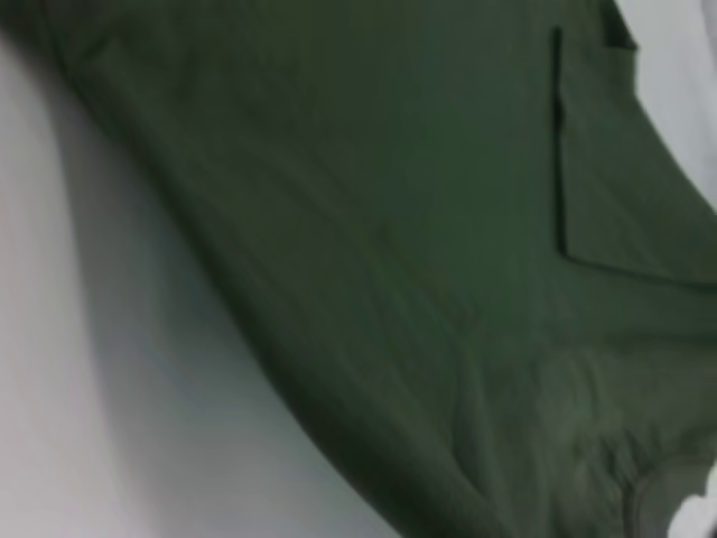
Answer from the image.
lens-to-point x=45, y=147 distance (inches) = 8.1
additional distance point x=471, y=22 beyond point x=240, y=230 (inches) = 5.7
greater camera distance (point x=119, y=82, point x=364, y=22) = point x=364, y=22
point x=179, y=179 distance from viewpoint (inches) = 9.3
